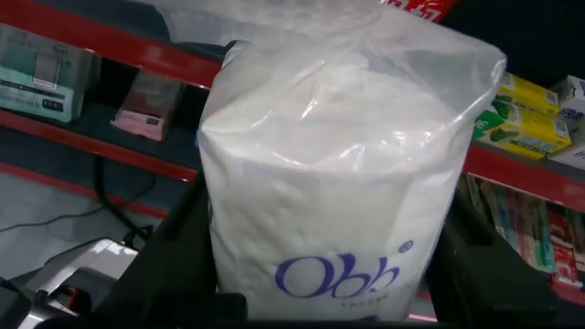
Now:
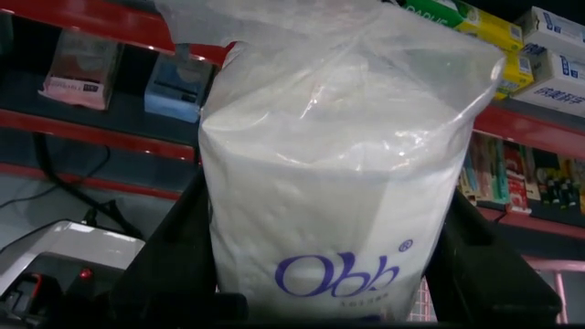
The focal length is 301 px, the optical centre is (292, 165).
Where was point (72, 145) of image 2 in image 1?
[124, 171]
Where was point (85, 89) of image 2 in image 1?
[148, 122]
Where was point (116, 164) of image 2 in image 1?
[159, 192]
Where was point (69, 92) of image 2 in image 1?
[135, 124]
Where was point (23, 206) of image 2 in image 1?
[71, 223]
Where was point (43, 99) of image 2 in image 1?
[113, 128]
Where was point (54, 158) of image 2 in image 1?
[106, 181]
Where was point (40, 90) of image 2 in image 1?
[112, 121]
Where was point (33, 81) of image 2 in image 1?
[108, 113]
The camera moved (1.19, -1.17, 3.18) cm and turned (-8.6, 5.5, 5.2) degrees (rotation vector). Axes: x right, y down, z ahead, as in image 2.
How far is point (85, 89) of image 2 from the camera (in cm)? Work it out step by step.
Match in image 1: (148, 122)
Lens distortion: small
Corrected for the turn = (148, 122) rotated by (8.6, -5.5, -5.2) degrees = (100, 87)
Parallax in x = 100 − 85 = 15 px
Pixels from centre = 100 − 292 = -192 px
Depth = (focal length × move right − pixels from centre × move ahead) ÷ parallax = (301 × 1.19 − (-192) × 3.18) ÷ 15 = (358.19 − (-610.56)) ÷ 15 = 968.75 ÷ 15 = 64.6 cm
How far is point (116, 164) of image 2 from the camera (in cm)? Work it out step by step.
Match in image 1: (159, 192)
Lens distortion: small
Corrected for the turn = (159, 192) rotated by (8.6, -5.5, -5.2) degrees = (125, 161)
Parallax in x = 125 − 116 = 9 px, too small to triangulate
Estimated depth ≈ 103.9 cm
